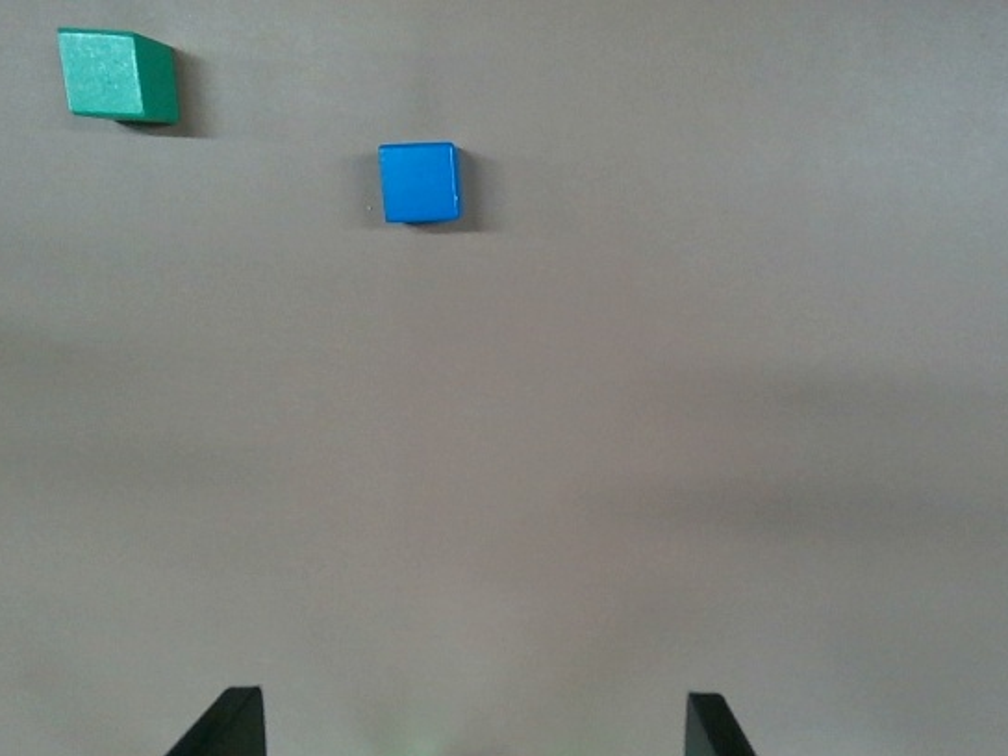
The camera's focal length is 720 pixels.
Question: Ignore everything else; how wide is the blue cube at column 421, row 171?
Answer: Approximately 5.2 centimeters

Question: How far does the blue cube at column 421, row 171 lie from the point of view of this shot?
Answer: Approximately 47.5 centimeters

